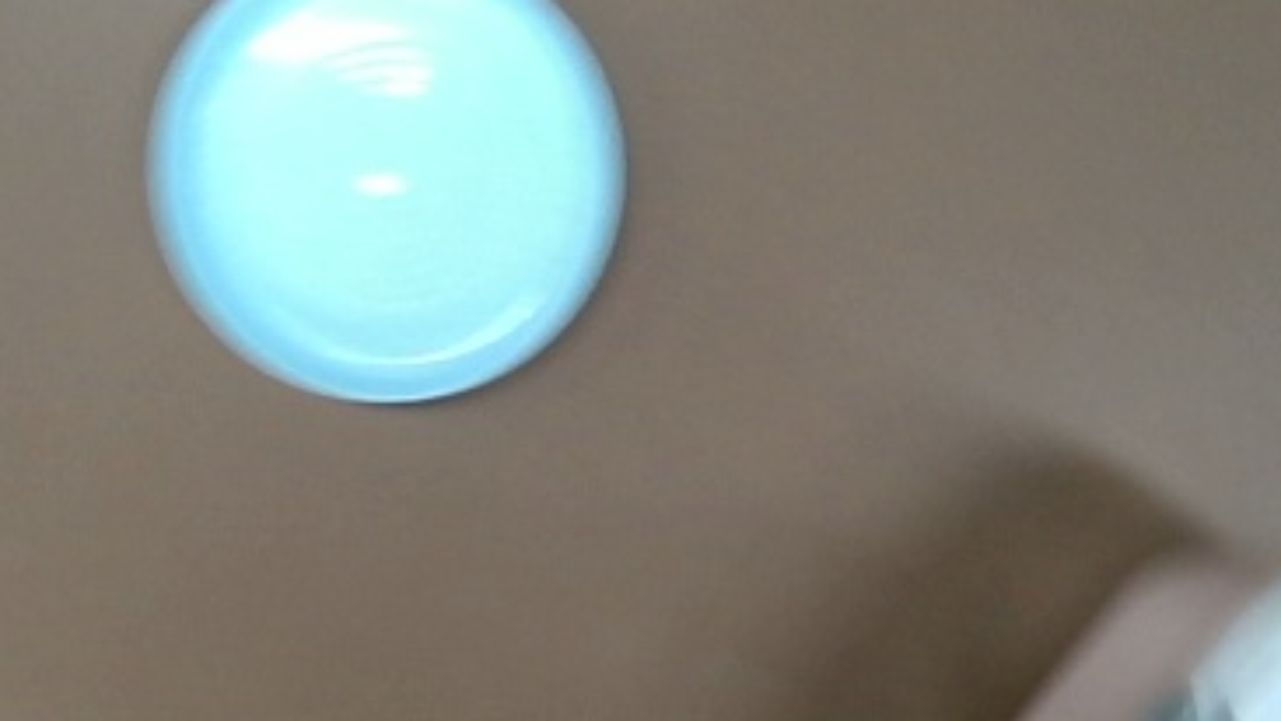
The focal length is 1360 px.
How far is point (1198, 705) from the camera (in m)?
0.460
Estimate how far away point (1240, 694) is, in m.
0.455
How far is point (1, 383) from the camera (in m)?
0.589
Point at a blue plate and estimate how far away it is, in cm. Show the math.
Location: (386, 141)
Edge pixels: (148, 169), (621, 169)
Span in the image = 621 - 148 = 473 px
Physical span: about 19.7 cm
Distance = focal length * physical span / span in the image = 1360 * 19.7 / 473 = 56.6 cm
